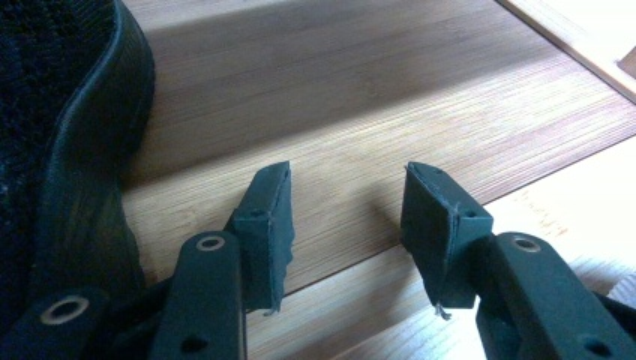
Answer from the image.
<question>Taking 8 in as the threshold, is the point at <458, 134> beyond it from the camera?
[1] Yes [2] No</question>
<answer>2</answer>
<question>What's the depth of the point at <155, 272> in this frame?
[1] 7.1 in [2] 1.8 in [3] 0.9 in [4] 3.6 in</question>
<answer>4</answer>
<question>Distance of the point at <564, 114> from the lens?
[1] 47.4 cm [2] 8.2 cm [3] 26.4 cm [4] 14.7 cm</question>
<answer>4</answer>
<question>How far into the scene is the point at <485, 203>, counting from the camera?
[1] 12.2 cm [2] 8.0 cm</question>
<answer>1</answer>
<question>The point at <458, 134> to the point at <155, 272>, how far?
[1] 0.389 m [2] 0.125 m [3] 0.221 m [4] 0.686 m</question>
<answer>2</answer>
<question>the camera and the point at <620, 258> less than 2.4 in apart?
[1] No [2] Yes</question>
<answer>1</answer>
